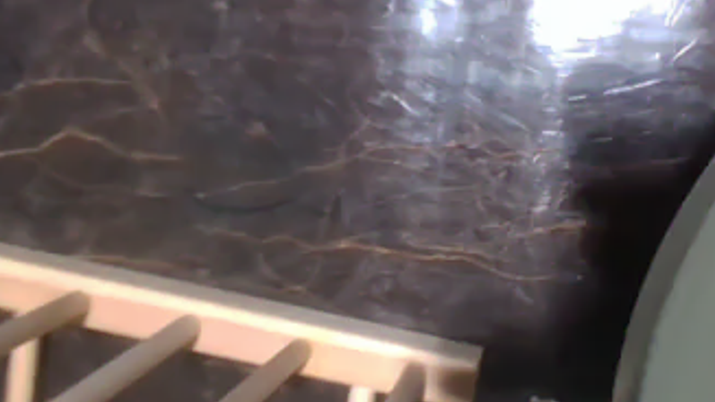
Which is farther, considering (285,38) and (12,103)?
(12,103)

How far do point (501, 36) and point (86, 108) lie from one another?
0.152 metres

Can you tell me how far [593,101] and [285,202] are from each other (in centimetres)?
11.4

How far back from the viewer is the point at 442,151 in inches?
13.46

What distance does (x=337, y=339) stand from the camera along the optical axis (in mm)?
350

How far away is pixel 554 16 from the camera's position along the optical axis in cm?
32.8

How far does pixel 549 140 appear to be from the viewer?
1.094ft

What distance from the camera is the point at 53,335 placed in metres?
0.383

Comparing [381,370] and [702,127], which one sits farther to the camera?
[381,370]

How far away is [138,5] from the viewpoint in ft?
1.179

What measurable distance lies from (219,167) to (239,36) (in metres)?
0.047

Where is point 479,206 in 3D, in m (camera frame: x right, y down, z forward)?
(0.042, 0.002, 0.341)

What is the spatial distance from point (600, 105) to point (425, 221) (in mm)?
72

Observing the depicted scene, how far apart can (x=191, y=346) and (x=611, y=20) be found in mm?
185

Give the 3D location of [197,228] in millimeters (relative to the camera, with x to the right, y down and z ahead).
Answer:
(-58, 10, 365)

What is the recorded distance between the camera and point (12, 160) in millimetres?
377

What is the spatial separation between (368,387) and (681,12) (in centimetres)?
16.7

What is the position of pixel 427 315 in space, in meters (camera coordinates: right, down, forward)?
(0.025, 0.041, 0.350)

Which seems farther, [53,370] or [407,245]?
[53,370]

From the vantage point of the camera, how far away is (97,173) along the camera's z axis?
371mm

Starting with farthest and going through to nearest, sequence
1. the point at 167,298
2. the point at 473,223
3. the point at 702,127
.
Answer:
1. the point at 167,298
2. the point at 473,223
3. the point at 702,127

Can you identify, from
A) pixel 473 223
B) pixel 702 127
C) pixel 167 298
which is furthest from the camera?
pixel 167 298

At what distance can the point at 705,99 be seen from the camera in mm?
321
